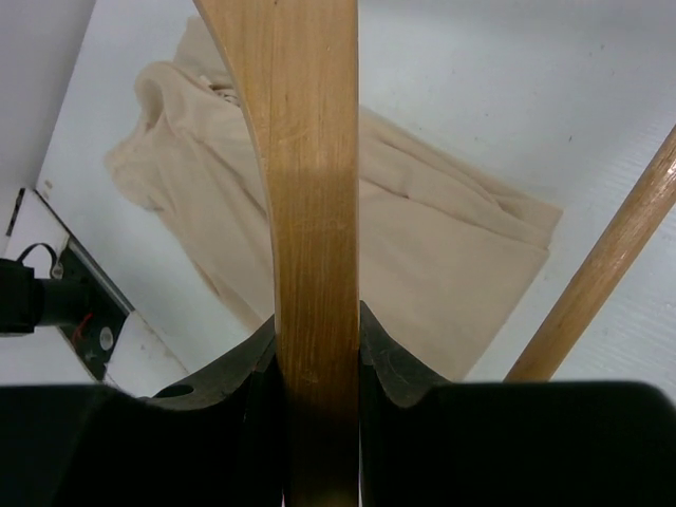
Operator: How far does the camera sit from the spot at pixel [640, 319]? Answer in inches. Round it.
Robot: 9 inches
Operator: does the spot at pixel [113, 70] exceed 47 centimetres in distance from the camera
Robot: yes
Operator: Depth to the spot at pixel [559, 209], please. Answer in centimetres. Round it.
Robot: 26 centimetres
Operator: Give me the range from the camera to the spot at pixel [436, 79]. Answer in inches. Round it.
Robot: 12 inches
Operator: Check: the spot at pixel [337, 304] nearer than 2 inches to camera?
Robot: no
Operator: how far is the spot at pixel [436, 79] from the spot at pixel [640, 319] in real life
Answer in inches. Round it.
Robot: 8 inches
